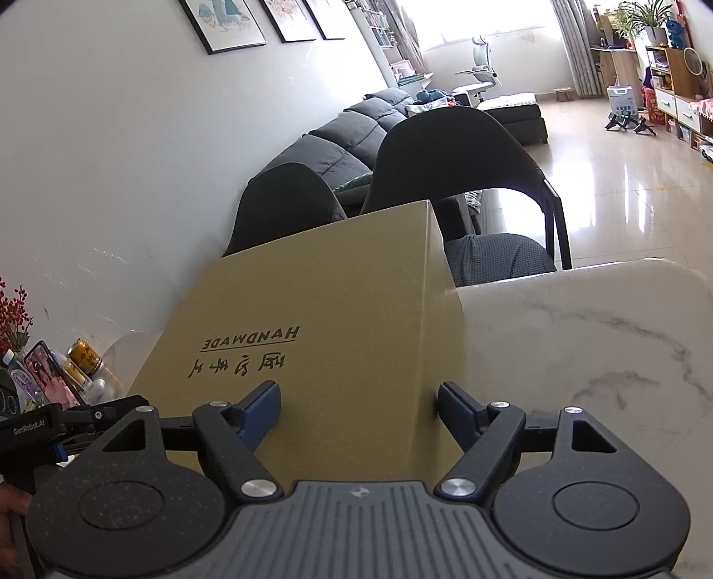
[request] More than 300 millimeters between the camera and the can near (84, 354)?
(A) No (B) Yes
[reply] (B) Yes
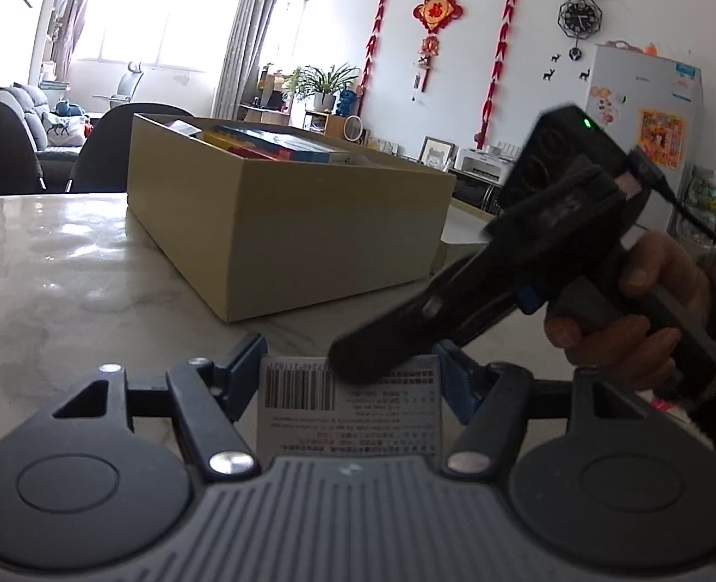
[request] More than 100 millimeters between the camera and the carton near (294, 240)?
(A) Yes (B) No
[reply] (A) Yes
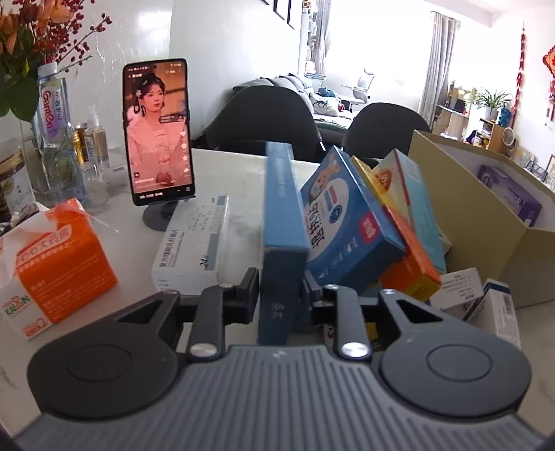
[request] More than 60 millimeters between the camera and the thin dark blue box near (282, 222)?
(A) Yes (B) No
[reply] (A) Yes
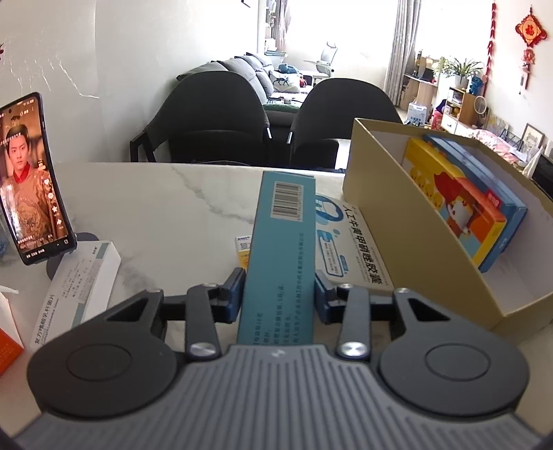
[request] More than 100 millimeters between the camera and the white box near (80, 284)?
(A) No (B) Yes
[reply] (B) Yes
